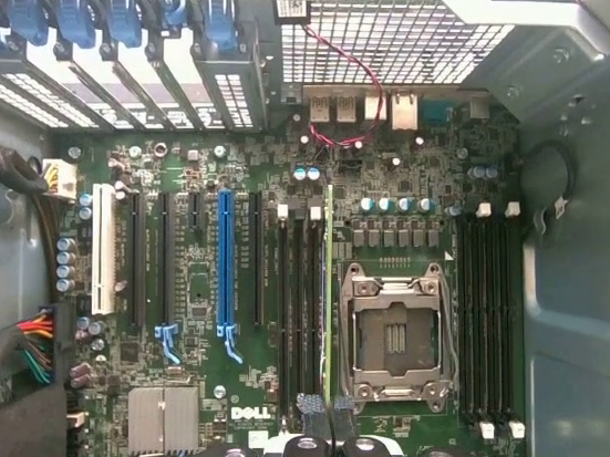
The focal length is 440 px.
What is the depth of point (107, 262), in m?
0.29
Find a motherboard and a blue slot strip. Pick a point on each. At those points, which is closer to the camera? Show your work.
Motherboard: pixel (247, 272), depth ~ 30.4 cm
Blue slot strip: pixel (122, 20), depth ~ 18.3 cm
Depths: 18.3 < 30.4
Answer: blue slot strip
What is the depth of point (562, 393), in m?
0.27
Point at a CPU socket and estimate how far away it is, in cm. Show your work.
Position in the image: (395, 359)
Edges: (394, 400), (396, 276)
Size in the image = sqrt((396 - 394)**2 + (400 - 276)**2) = 124 px
Real size ~ 8.5 cm
Distance = focal length * real size / size in the image = 440 * 8.5 / 124 = 30.2 cm
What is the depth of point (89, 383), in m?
0.30
